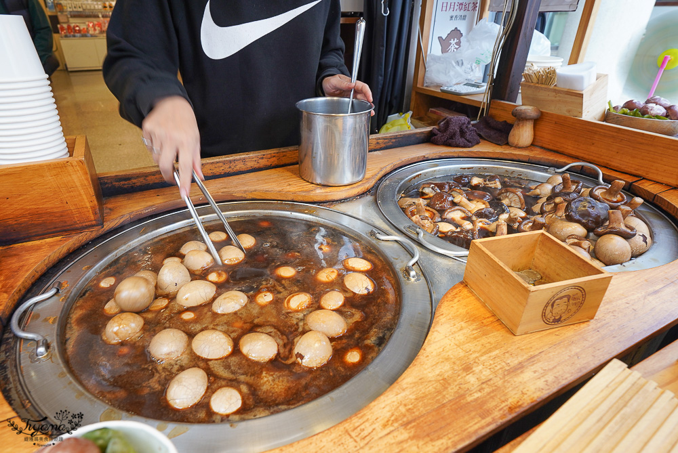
[request] What's the camera's distance to the wooden box near x=540, y=299? (Unit: centimetres)
[reply] Approximately 51.5 centimetres.
[request] Tell me which of the stainless steel pot and the stainless steel tongs near x=195, y=212 is more distant from the lens.
[reply] The stainless steel pot.
[request] How far does the camera sit from the plastic straw? (Unit: centimetres)
[reply] Approximately 109.2 centimetres.
[request] Between the dark purple cloth near x=455, y=133 and the point at x=218, y=362, which is nearer the lens?
[reply] The point at x=218, y=362.
[request] How far is the point at x=615, y=308 from me, looking through this camera? (Unit: centimetres)
[reply] Approximately 57.4 centimetres.
[request] the depth at the point at x=197, y=288? (Unit: centimetres)
[reply] Approximately 59.8 centimetres.
